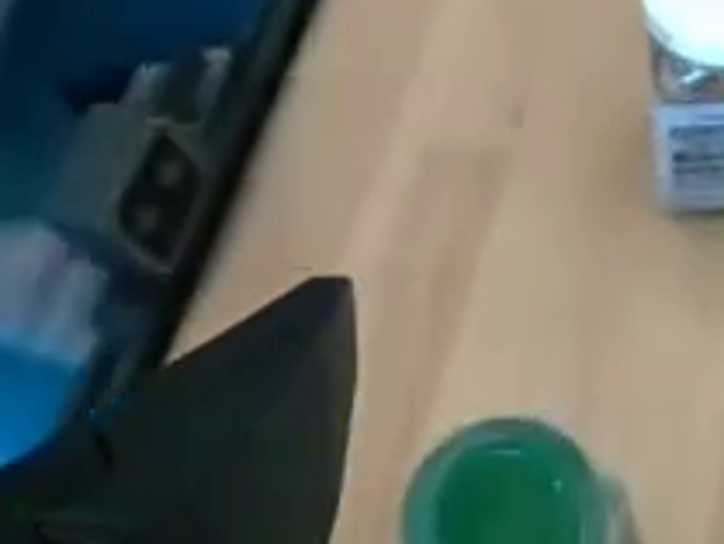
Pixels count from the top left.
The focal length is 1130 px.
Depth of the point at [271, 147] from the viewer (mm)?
About 433 mm from the camera.

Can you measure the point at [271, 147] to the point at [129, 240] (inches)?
About 3.0 in apart.

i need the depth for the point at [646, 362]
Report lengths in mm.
It's about 357 mm away.

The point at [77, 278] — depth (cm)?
It's roughly 41.0 cm from the lens.

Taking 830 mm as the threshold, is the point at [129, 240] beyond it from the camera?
no

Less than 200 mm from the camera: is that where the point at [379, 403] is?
no

